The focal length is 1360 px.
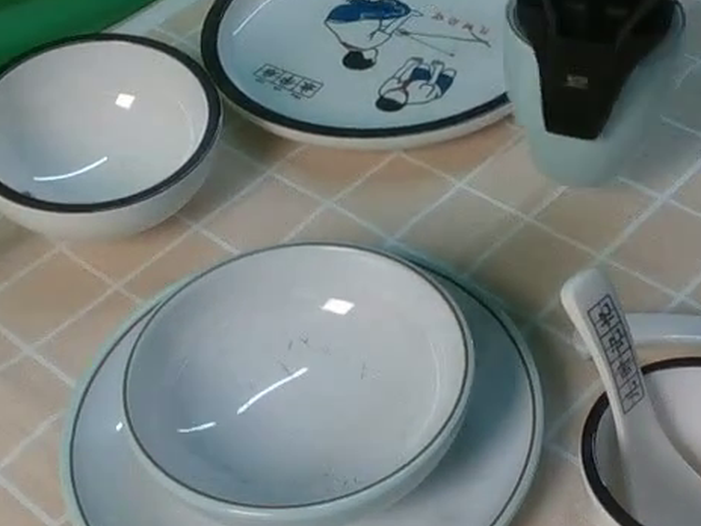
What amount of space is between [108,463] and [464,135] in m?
0.242

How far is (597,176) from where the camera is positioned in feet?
1.786

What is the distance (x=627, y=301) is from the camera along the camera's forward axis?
56.6cm

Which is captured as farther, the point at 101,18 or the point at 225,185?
the point at 101,18

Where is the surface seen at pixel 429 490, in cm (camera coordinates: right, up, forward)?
(2.9, -8.2, 49.9)

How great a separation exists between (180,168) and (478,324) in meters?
0.143

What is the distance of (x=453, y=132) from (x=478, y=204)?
39mm

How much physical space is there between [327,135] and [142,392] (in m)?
0.166

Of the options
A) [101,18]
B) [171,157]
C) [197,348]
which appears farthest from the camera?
[101,18]

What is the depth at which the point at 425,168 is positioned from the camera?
637 millimetres

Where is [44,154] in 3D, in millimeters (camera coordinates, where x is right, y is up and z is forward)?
(-138, 49, 620)

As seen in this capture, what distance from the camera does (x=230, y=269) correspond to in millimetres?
569

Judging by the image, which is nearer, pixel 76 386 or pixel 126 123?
pixel 76 386

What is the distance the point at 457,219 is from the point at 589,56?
0.484 ft

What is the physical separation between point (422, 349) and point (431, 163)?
12.8 cm

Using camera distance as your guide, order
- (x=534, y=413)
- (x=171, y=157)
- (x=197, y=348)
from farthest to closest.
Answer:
(x=171, y=157) > (x=197, y=348) > (x=534, y=413)

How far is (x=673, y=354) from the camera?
1.784ft

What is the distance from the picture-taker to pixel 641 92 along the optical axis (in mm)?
506

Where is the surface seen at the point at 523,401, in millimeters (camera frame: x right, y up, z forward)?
(65, -52, 513)

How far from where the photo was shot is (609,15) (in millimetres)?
465

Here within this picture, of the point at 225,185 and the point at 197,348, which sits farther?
the point at 225,185

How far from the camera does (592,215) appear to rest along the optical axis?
0.605 metres

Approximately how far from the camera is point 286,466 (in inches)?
20.23
